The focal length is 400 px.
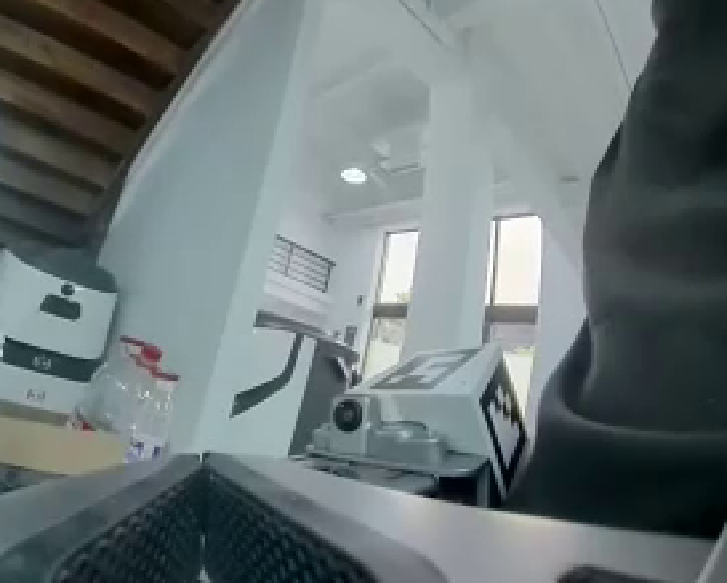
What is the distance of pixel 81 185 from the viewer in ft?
6.189

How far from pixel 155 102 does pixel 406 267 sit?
5.529 meters

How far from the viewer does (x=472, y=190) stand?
5.675 ft

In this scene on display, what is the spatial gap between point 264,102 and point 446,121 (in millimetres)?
942

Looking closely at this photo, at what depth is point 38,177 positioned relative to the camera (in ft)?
5.677

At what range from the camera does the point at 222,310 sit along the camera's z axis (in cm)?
109.2

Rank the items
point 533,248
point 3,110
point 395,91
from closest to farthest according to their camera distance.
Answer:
point 3,110 → point 395,91 → point 533,248

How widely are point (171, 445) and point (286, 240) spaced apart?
4522 millimetres

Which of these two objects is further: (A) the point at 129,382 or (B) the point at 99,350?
(B) the point at 99,350

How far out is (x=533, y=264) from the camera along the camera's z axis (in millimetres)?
6824

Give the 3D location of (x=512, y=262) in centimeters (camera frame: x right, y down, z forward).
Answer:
(249.1, -45.4, 708.0)

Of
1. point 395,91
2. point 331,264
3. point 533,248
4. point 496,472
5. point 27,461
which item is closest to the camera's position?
point 496,472

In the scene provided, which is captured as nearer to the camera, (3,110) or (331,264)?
(3,110)

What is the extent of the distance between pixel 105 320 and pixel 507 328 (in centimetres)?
635.9

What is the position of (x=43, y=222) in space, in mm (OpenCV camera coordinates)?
(-1924, -417, 1903)

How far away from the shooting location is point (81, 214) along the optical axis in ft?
6.544

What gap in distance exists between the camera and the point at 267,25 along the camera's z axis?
1478 mm

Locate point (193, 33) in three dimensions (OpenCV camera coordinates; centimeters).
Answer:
(-70.3, -122.0, 153.3)

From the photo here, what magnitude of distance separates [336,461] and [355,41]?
3.696m

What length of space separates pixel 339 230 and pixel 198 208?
4858mm

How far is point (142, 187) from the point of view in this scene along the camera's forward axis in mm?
1923

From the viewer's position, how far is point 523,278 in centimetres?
688.3

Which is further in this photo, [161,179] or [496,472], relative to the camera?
[161,179]
